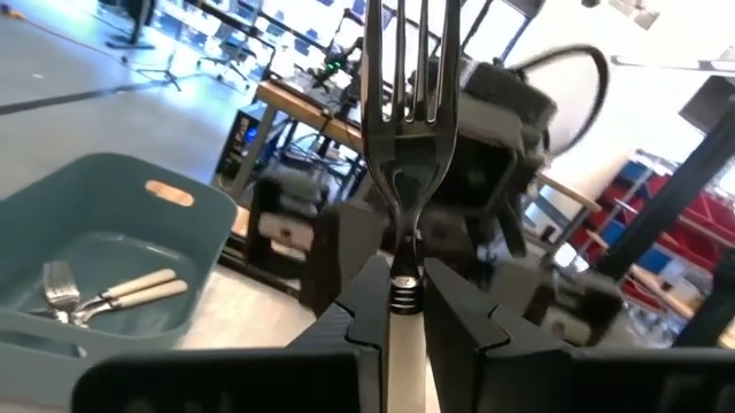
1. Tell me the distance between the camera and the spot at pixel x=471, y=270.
Measured from the camera, the spot at pixel x=471, y=270 is 20.3 cm away.
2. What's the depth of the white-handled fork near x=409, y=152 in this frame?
The distance between the camera and the white-handled fork near x=409, y=152 comes out to 9.9 cm.
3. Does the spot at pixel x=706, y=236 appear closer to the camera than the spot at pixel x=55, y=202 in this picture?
nope
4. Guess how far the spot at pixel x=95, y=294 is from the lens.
From the viewpoint of this photo, the spot at pixel x=95, y=294 is 41.8 cm away.
